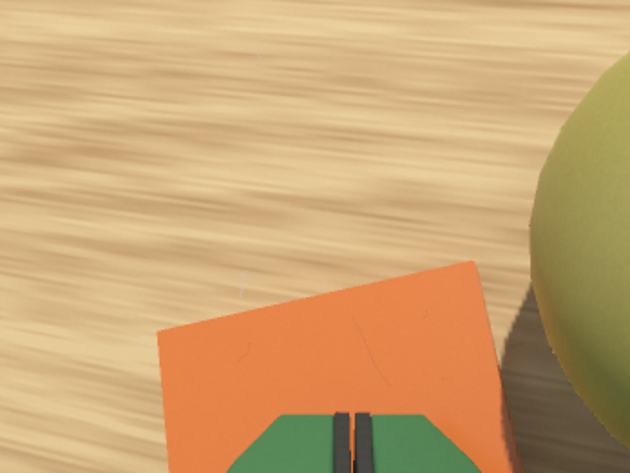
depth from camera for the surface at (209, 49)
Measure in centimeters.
18.4 cm

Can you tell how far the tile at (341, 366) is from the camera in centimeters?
15.2 cm

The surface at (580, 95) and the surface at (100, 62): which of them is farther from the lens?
the surface at (100, 62)

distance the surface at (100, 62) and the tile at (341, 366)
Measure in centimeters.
8.9 cm

